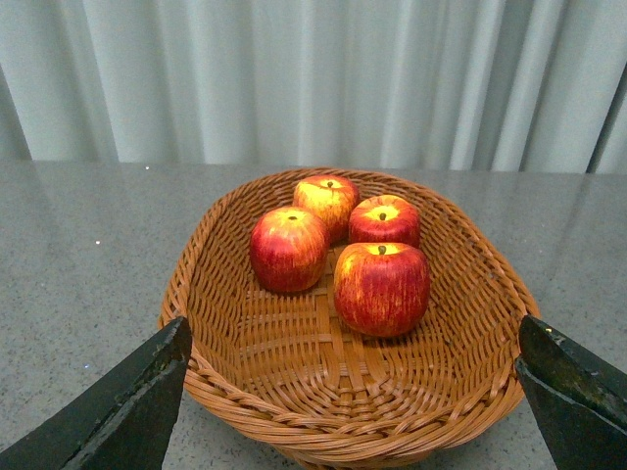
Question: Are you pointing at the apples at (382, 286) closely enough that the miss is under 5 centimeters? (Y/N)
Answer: N

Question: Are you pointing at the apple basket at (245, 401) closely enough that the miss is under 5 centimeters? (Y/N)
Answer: N

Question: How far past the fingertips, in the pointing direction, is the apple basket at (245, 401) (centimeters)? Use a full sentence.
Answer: Along where the gripper points, the separation between its tips and the apple basket at (245, 401) is 4.0 centimeters.

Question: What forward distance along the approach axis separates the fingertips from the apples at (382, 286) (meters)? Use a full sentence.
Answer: The gripper's remaining advance to be level with the apples at (382, 286) is 0.132 meters.

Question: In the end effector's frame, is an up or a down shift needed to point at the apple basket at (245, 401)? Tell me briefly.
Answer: Move the gripper down.

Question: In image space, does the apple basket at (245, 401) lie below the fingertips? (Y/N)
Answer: Y.

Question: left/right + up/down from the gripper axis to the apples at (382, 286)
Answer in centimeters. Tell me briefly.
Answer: It's 3.7 centimeters right and 8.6 centimeters down.

